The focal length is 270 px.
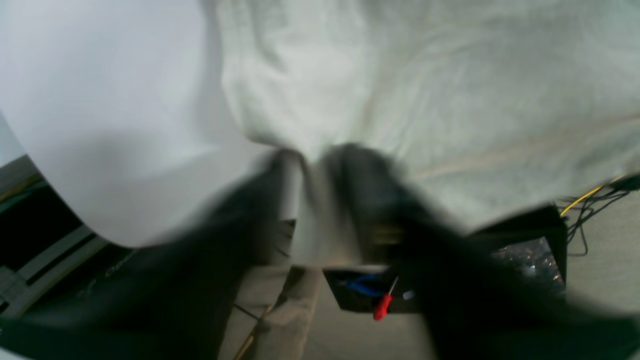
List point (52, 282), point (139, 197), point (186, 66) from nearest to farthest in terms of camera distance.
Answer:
1. point (186, 66)
2. point (139, 197)
3. point (52, 282)

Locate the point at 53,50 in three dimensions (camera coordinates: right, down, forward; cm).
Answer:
(-19.8, -9.7, 19.4)

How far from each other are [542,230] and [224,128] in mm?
521

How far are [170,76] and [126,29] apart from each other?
3.7 centimetres

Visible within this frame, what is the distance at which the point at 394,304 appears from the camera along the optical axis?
62.9 centimetres

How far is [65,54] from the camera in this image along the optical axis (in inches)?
7.58

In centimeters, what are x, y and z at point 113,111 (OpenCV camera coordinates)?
(-16.2, -5.5, 20.6)

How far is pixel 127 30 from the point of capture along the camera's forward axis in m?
0.17

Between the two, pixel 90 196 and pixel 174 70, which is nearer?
pixel 174 70

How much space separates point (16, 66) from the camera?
21.0 cm

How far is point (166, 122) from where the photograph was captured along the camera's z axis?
19.5 cm

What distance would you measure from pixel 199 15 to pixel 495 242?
1.786 ft

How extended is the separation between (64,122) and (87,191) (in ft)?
0.22

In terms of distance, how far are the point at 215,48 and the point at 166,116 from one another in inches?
2.71

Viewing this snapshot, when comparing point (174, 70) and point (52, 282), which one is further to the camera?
point (52, 282)

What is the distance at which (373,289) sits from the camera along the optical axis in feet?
2.06

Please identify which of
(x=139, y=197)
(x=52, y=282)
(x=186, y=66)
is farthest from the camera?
(x=52, y=282)

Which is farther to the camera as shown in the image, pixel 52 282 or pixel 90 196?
pixel 52 282

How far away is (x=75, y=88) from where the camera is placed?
0.20 meters

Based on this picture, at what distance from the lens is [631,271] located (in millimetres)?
836

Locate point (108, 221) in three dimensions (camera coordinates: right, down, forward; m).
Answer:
(-0.217, 0.039, 0.270)

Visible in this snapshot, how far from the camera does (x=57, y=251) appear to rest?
754 millimetres

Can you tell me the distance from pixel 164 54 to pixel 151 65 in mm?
15
